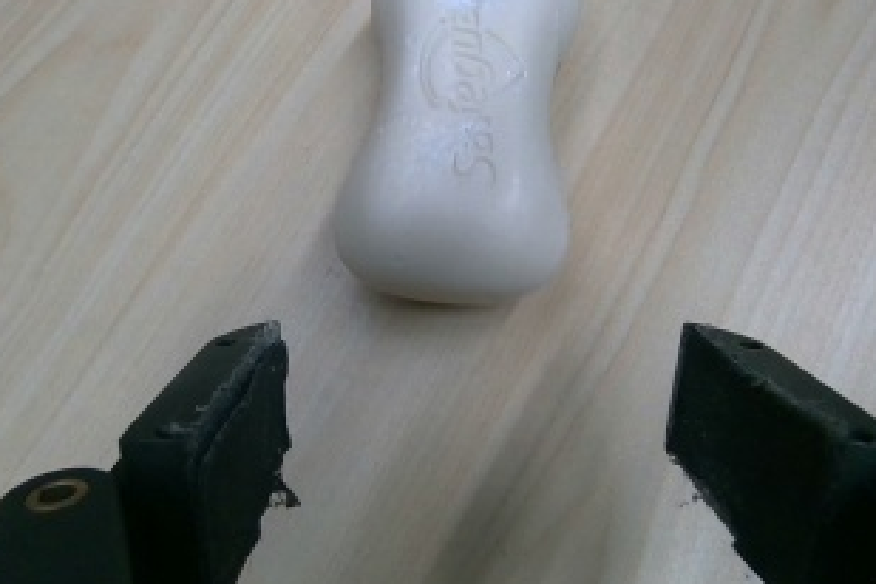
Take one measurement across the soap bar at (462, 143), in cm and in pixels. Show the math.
True size ≈ 4.1 cm
Edges: (362, 139), (551, 148)
Size in the image = √((551 − 362)² + (148 − 139)²) = 189 px
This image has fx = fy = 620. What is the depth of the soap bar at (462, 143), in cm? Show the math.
Depth = focal length × true size / size in the image = 620 × 4.1 / 189 = 13.4 cm
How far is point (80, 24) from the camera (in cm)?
18.1
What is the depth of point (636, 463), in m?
0.137
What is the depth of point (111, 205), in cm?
16.4
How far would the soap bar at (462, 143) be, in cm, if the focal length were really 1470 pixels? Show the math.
Depth = focal length × true size / size in the image = 1470 × 4.1 / 189 = 31.9 cm
